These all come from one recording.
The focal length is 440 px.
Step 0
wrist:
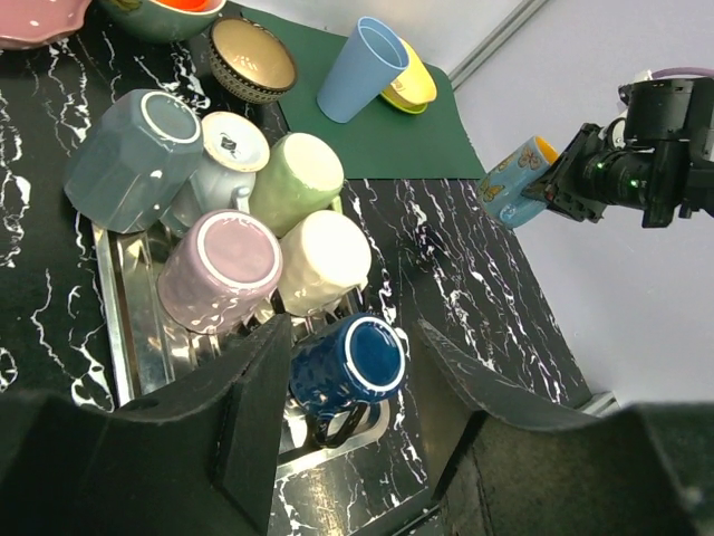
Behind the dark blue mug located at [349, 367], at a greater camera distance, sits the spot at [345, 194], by 8.8in.
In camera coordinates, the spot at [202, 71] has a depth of 21.2in.
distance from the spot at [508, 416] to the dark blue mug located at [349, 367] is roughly 12.3in
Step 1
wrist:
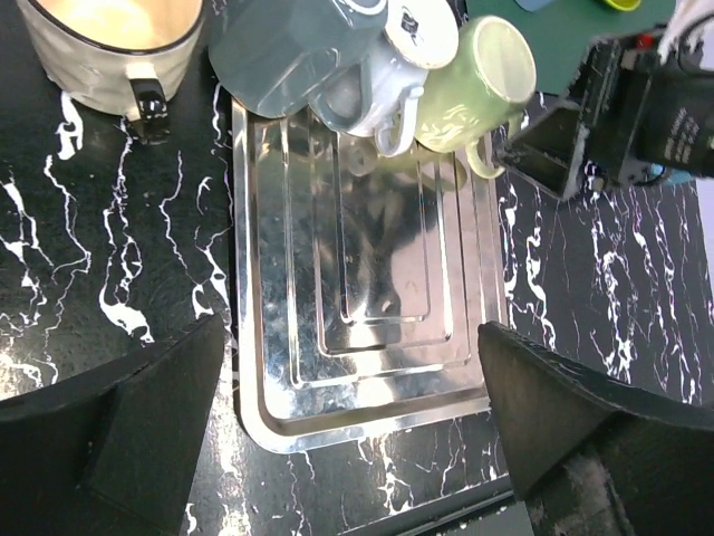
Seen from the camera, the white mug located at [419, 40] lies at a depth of 11.7in.
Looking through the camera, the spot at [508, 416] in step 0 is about 2.7in away.
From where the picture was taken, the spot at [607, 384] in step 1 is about 3.6in away.
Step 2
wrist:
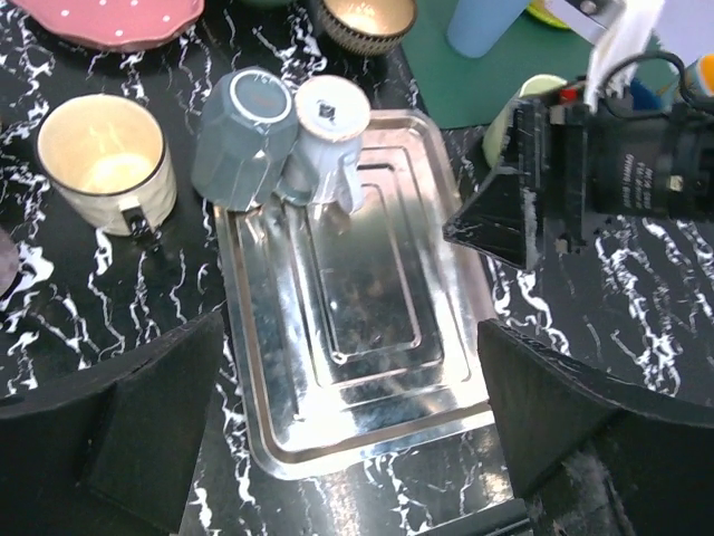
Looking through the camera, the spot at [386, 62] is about 20.8in away.
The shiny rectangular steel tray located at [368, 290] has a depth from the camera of 16.9in.
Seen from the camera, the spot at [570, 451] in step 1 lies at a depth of 3.4in.
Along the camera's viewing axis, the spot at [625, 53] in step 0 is 29.0in out.
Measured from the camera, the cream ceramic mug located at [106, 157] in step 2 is 15.2in away.
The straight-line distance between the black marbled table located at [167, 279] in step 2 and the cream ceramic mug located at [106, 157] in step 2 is 4.9in.
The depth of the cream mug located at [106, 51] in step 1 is 8.2in.
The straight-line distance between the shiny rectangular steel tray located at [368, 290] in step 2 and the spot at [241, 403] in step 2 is 6.1in.
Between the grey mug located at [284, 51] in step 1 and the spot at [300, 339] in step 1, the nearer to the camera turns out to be the grey mug located at [284, 51] in step 1.
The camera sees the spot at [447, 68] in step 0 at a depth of 37.7in.
